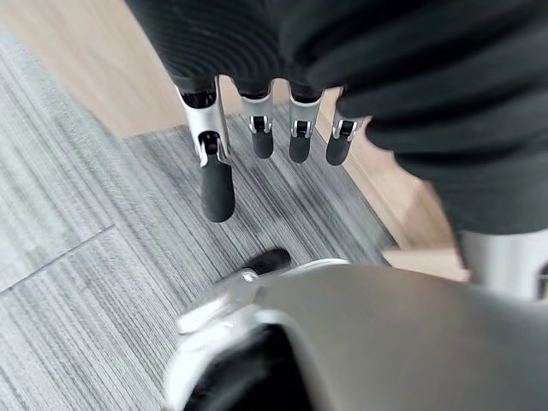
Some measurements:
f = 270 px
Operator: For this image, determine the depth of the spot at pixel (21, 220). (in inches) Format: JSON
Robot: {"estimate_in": 21.2}
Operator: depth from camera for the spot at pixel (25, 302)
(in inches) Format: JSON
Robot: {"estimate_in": 20.5}
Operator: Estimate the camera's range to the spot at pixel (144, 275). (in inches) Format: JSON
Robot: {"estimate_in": 22.0}
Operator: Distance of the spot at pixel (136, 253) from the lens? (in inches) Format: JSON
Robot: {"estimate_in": 22.1}
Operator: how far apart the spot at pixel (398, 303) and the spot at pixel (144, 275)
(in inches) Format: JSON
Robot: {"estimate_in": 22.7}
